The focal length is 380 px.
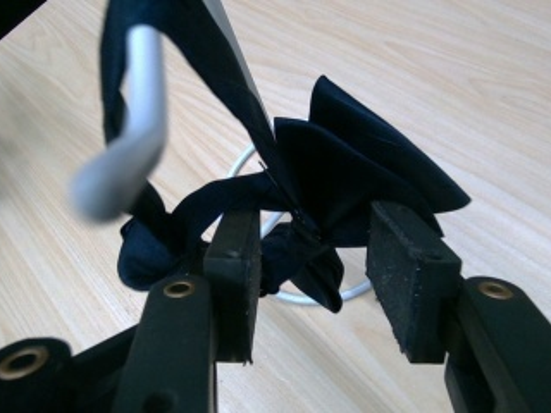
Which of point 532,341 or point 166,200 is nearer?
point 532,341

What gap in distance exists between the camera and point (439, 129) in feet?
0.839

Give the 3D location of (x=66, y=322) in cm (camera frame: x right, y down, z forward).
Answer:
(-15.0, 8.4, 27.1)

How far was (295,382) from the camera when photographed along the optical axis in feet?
0.712

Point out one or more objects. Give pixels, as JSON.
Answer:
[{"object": "white hook", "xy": [133, 112]}, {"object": "bow", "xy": [367, 164]}]

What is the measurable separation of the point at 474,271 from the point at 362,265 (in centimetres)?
6.4

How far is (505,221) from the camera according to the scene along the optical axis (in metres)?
0.222

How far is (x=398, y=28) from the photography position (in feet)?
0.977

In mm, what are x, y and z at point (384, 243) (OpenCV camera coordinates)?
(26, 9, 89)

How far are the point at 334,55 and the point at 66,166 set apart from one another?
0.252 m

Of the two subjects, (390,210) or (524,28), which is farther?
(524,28)

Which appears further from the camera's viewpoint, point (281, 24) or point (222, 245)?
point (281, 24)

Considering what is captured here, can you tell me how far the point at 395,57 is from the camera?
28.8 centimetres

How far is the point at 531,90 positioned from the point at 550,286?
5.28 inches

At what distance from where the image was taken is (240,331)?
0.249 ft

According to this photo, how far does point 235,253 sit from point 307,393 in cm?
17.1

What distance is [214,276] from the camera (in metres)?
0.074

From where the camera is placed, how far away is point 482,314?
0.205 ft
